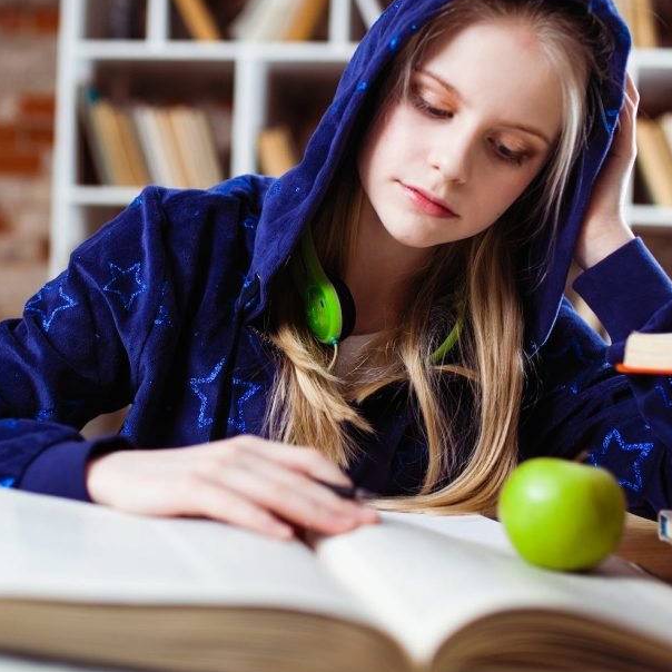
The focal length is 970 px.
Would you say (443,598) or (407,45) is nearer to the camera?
(443,598)

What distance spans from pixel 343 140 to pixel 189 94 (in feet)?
7.11

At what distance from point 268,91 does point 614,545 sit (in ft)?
7.62

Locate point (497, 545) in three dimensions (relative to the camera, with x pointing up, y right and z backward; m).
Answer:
(-0.15, 0.11, -0.69)

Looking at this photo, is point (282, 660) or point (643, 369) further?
point (643, 369)

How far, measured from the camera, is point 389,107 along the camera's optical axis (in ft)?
3.66

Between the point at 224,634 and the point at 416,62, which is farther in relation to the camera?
the point at 416,62

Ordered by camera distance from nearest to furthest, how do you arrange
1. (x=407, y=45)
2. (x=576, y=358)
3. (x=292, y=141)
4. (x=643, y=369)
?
(x=643, y=369)
(x=407, y=45)
(x=576, y=358)
(x=292, y=141)

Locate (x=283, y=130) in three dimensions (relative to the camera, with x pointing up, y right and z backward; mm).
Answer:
(580, -149, -2721)

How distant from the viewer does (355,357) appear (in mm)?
1235

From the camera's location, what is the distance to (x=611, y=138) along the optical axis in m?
1.18

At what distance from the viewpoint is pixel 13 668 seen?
0.45m

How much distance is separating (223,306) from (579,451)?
49 centimetres

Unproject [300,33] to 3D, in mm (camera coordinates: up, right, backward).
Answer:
(847, -98, -2698)

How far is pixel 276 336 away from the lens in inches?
45.0

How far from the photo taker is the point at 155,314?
1.09m

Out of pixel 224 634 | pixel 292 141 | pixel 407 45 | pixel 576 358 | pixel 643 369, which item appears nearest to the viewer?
pixel 224 634

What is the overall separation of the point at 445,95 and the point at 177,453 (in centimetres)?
55

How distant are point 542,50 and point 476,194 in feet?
0.56

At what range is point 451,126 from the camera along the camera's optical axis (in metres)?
1.05

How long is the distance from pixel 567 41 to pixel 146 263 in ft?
1.75

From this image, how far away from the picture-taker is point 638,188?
271cm

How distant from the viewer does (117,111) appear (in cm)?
271
